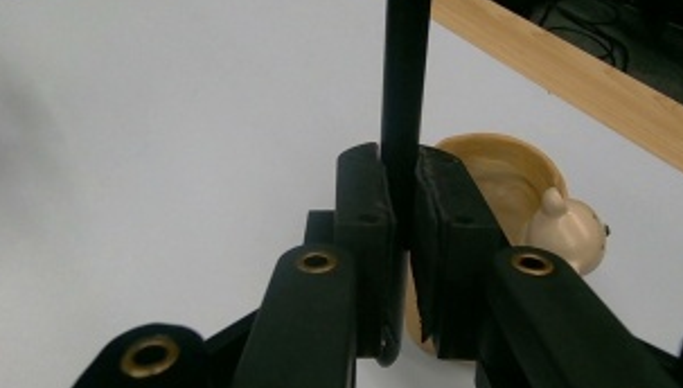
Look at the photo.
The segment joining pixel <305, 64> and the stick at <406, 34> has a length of 0.31 m.
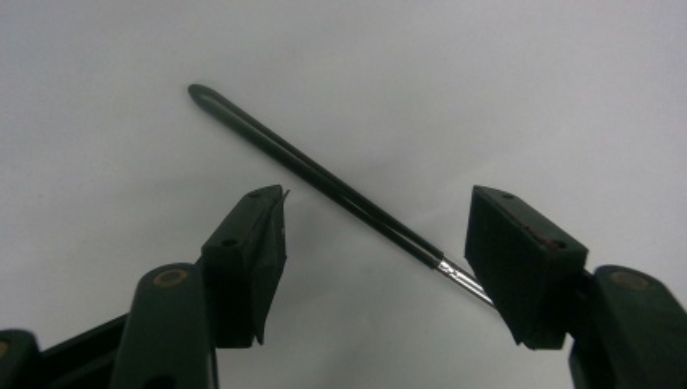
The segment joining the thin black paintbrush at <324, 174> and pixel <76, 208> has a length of 0.08 m.
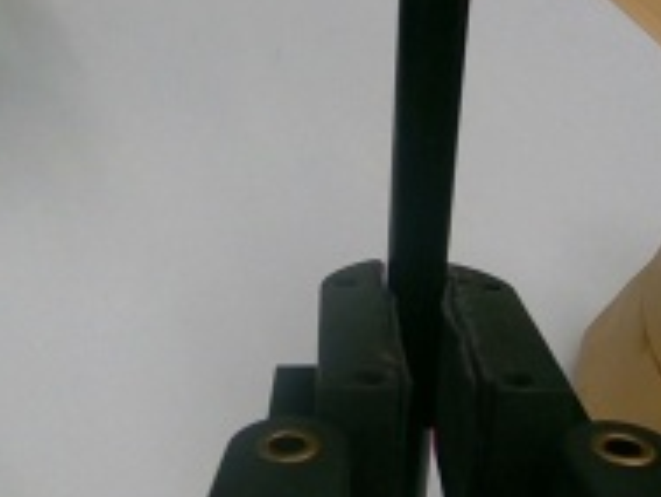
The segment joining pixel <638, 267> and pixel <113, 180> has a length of 0.22 m.
